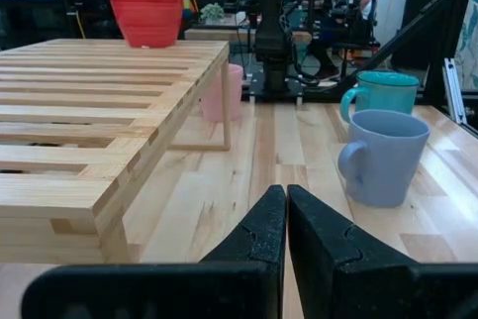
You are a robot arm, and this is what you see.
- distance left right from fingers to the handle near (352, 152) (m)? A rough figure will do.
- Lining my fingers up with the handle near (352, 152) takes a sideways move of 0.10 m to the right.
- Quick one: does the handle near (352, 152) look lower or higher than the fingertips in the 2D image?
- The handle near (352, 152) is higher in the 2D image.
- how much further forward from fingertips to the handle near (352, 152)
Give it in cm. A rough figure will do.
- Depth-wise, along the approach, the handle near (352, 152) lies in front of the fingers by 25 cm.
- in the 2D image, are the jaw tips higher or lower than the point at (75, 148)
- The jaw tips are lower in the 2D image.
